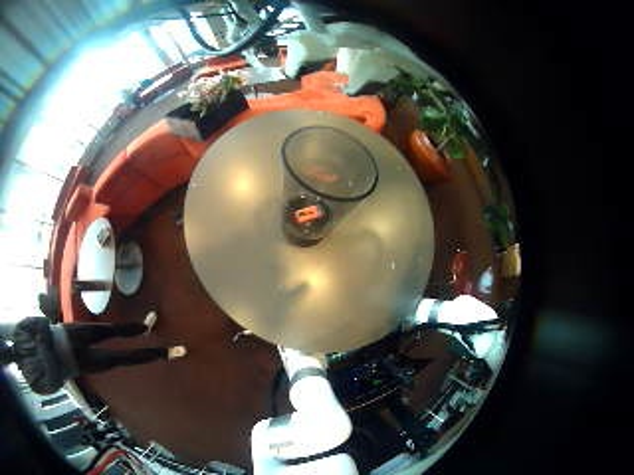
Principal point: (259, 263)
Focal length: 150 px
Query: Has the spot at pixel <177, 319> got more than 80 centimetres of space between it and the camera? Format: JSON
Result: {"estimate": true}
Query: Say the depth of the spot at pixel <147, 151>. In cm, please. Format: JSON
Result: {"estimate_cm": 76}
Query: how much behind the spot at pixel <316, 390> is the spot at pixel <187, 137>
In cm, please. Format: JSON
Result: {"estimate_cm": 39}
